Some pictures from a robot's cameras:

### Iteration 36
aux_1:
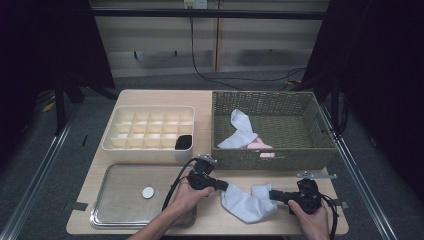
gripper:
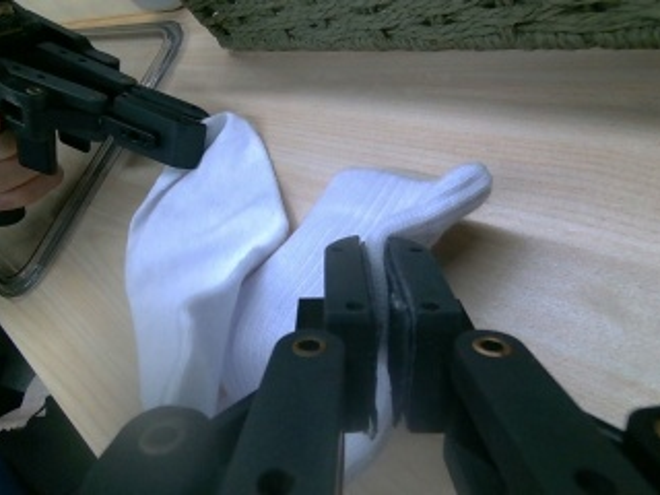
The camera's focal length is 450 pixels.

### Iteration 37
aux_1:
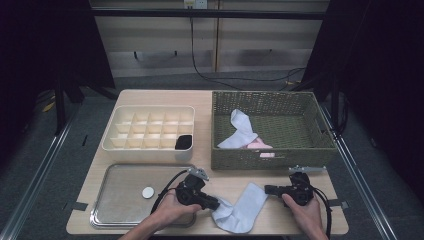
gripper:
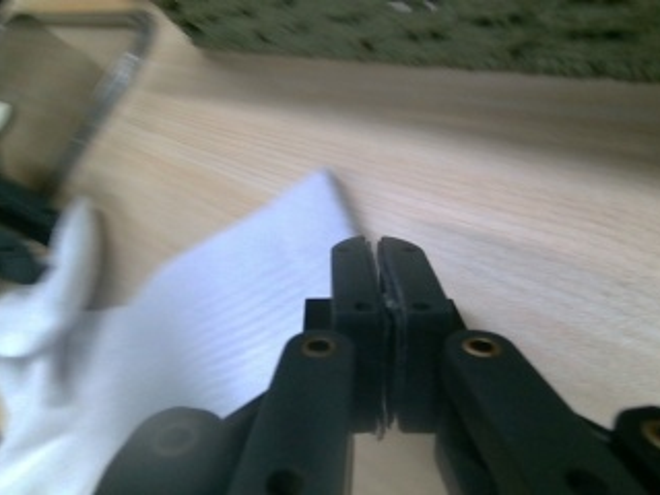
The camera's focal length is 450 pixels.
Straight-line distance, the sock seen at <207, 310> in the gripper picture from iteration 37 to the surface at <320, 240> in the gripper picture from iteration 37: 4.8 cm.
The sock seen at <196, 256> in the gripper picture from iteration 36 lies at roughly 18.9 cm from the camera.
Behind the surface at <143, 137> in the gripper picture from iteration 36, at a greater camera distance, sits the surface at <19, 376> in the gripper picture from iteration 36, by 114.4 cm.
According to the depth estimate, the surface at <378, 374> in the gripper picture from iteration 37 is 7.5 cm from the camera.
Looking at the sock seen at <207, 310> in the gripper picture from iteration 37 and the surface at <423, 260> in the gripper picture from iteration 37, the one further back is the sock seen at <207, 310> in the gripper picture from iteration 37.
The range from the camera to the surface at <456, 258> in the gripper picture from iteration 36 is 12.6 cm.
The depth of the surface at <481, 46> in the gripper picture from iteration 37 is 12.5 cm.
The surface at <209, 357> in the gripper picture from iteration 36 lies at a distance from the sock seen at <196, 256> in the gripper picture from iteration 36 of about 5.3 cm.
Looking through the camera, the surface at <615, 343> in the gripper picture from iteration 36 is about 10.3 cm away.
